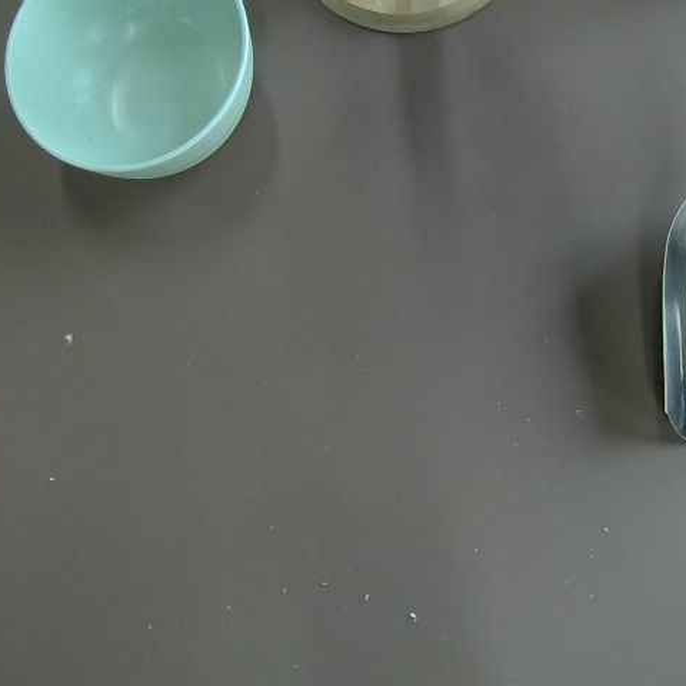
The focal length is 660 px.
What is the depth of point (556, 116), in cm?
38.3
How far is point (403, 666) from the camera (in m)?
0.353
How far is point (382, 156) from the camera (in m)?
0.389
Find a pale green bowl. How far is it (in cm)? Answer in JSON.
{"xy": [132, 89], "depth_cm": 39.3}
